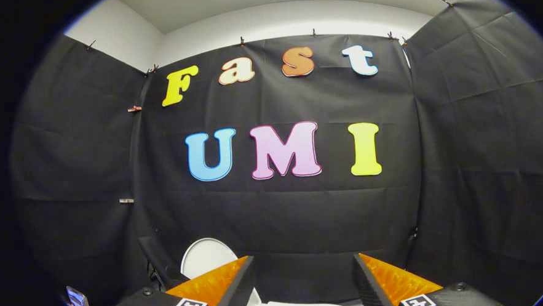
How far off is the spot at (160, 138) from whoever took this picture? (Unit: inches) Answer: 46.5in from the camera.
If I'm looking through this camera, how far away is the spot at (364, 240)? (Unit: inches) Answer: Around 32.4in.
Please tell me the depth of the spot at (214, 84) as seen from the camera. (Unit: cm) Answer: 117.0cm from the camera.
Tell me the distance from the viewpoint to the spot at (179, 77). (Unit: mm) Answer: I'd estimate 1261mm.
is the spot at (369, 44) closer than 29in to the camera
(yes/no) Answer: no
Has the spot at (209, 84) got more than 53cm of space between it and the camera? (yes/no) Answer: yes
